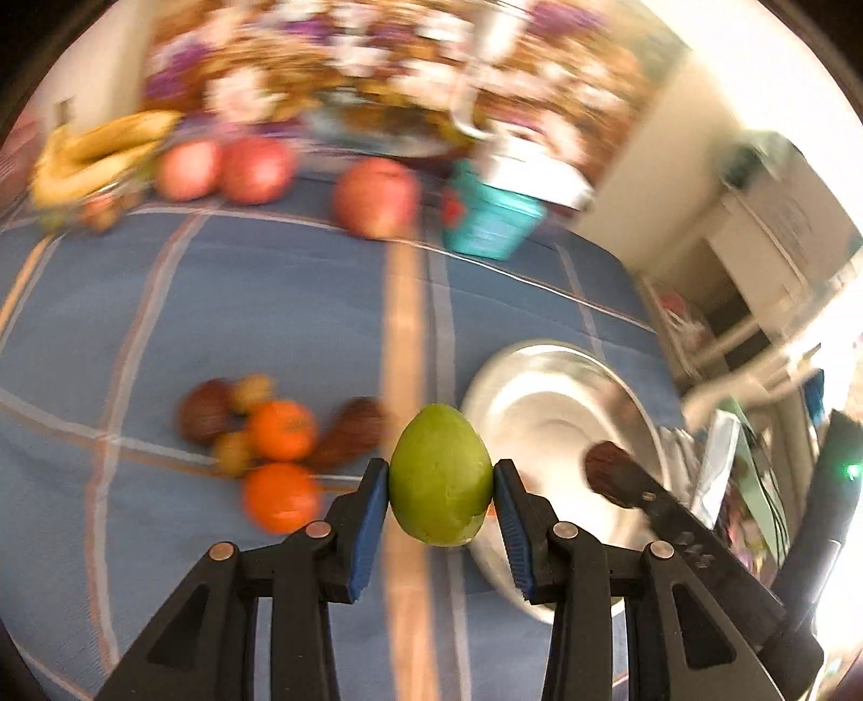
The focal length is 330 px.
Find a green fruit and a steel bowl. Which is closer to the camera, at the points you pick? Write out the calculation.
Green fruit: pixel (442, 483), depth ≈ 10.1 cm
Steel bowl: pixel (540, 403), depth ≈ 27.0 cm
Comparison: 10.1 < 27.0
Closer to the camera: green fruit
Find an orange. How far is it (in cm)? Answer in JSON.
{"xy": [280, 493], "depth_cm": 14.2}
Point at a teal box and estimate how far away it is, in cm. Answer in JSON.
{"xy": [486, 222], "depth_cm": 28.5}
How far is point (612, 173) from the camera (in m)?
0.370
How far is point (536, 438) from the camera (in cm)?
25.3
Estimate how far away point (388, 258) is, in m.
0.273
